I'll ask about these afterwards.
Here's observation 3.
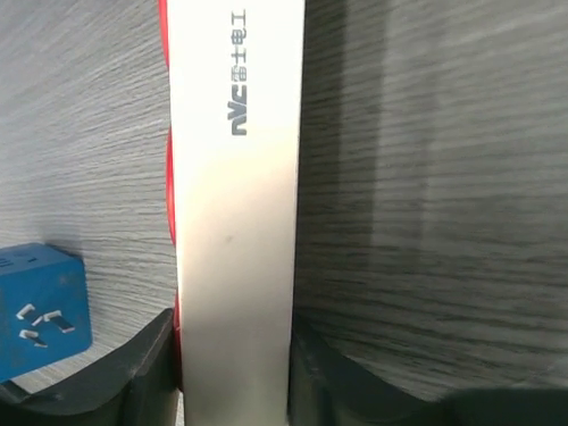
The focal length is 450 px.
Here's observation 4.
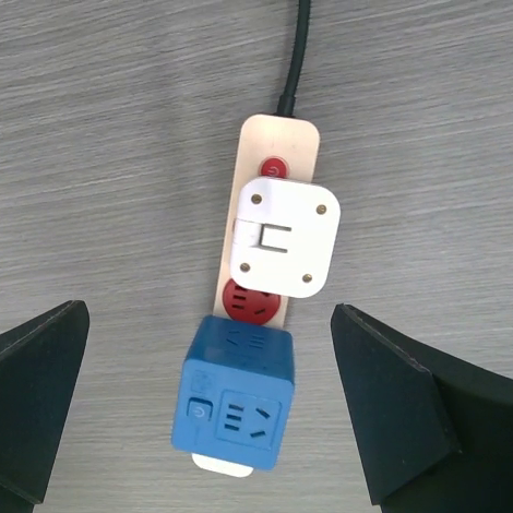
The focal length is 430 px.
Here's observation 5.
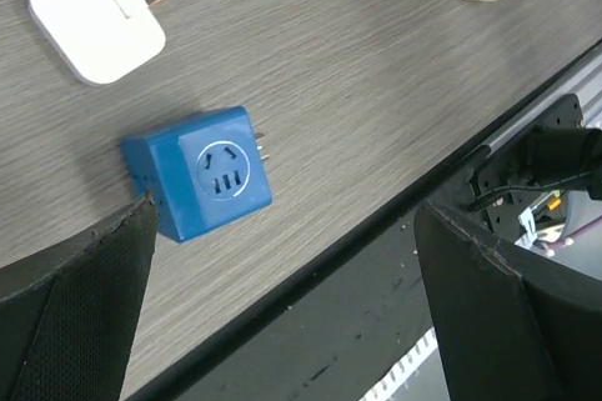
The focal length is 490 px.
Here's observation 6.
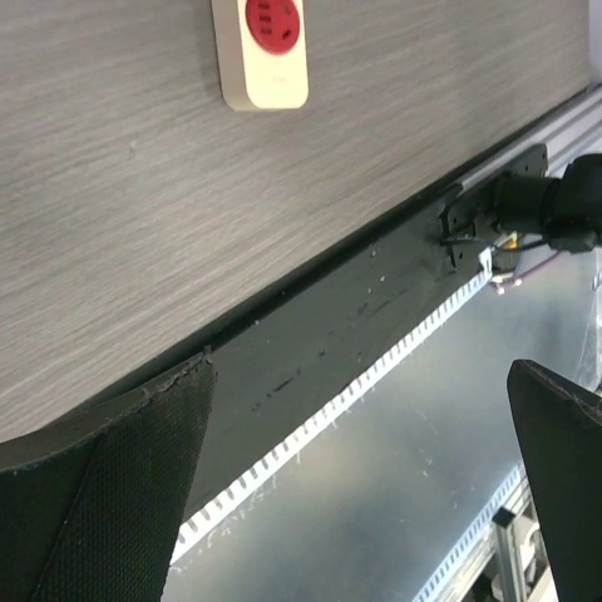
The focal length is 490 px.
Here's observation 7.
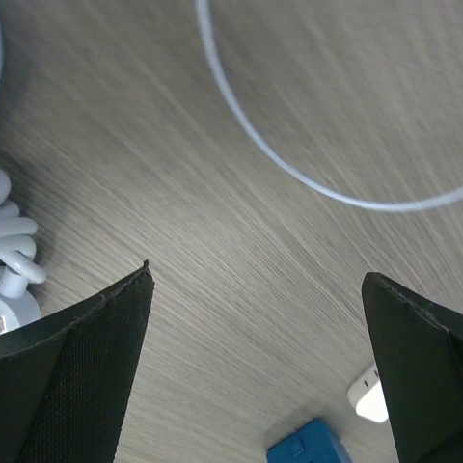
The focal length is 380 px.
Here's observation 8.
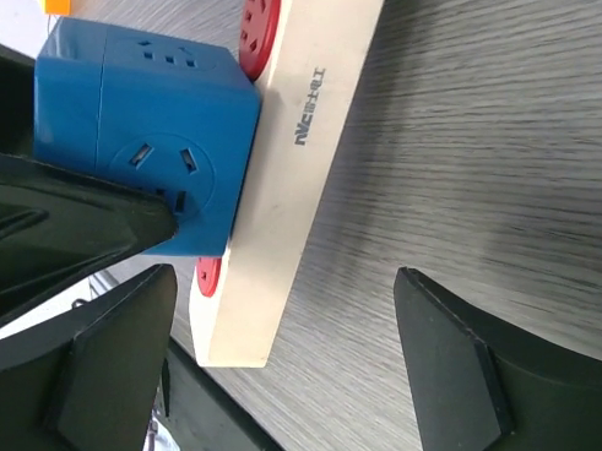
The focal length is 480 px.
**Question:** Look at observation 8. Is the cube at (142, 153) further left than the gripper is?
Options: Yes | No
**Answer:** Yes

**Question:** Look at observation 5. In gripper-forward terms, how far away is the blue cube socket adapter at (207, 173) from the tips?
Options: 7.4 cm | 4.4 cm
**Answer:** 7.4 cm

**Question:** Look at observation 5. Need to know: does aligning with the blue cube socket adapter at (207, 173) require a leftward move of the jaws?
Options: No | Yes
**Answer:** Yes

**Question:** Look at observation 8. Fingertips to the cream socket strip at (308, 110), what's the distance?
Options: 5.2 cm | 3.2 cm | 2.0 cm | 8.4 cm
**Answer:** 5.2 cm

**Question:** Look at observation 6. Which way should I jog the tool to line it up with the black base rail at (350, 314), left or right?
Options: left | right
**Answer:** left

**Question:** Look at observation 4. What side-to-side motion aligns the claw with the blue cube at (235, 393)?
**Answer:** 1.3 cm to the right

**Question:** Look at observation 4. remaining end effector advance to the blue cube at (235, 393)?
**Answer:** 0.8 cm

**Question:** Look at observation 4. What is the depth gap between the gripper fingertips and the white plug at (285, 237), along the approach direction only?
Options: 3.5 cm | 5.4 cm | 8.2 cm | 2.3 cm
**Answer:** 8.2 cm

